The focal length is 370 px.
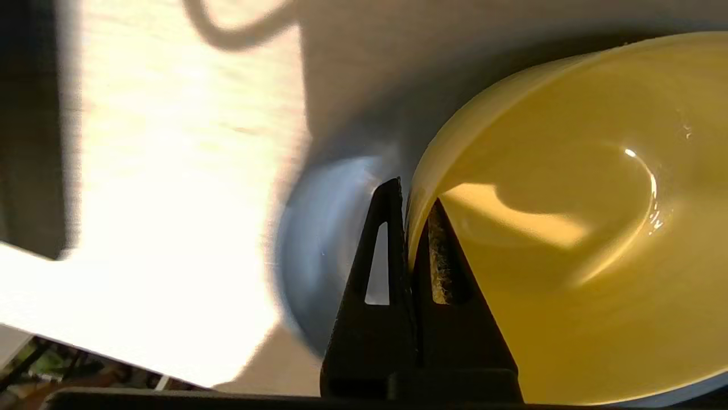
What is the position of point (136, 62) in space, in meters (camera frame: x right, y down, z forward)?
(-0.086, -0.056, 0.139)

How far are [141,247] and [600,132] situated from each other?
0.700ft

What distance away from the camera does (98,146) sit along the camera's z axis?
160mm

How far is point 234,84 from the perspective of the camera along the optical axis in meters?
0.139

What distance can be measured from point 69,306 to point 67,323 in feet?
0.060

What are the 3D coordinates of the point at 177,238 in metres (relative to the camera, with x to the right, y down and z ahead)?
(-0.095, 0.014, 0.187)

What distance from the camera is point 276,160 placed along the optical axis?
0.519 ft

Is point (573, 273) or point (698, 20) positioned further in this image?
point (573, 273)

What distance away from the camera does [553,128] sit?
13.0 cm

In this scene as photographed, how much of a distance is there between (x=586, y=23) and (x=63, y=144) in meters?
0.207

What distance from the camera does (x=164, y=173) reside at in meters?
0.166

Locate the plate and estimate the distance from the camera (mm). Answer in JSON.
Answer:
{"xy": [324, 239], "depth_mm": 181}

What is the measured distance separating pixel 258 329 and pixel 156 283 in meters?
0.063

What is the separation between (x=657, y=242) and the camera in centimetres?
14.6

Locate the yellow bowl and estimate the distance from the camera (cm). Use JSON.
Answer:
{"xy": [569, 228], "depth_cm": 15.4}

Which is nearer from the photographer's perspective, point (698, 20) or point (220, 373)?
point (698, 20)

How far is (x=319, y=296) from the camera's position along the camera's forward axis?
0.635 feet

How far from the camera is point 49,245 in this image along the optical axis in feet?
0.624

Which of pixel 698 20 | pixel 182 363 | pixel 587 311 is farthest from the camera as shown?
pixel 182 363
